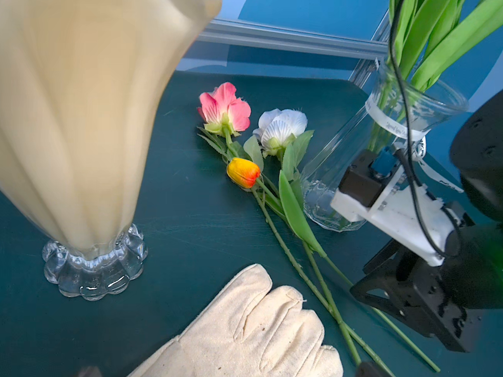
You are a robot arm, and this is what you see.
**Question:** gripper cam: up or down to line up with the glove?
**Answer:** Down.

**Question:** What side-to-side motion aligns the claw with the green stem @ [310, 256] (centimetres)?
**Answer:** Right by 9.7 centimetres.

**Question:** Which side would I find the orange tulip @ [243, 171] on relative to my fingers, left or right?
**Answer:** Right.

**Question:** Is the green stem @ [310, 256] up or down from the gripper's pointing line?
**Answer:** Down.

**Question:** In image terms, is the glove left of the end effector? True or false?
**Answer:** False.

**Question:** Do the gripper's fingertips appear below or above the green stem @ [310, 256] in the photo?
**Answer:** Below.

